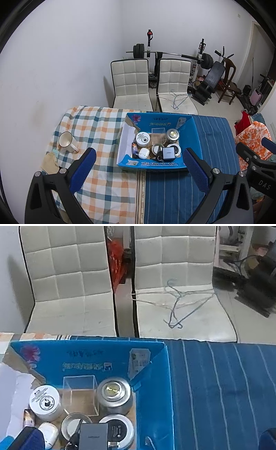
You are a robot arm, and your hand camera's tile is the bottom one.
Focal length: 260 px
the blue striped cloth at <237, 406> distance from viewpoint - 52.3cm.
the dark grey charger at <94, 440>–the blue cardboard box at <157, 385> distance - 15.4cm.
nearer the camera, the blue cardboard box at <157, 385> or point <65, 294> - The blue cardboard box at <157, 385>.
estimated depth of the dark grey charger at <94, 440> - 42.2cm.
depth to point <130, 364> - 52.6cm.
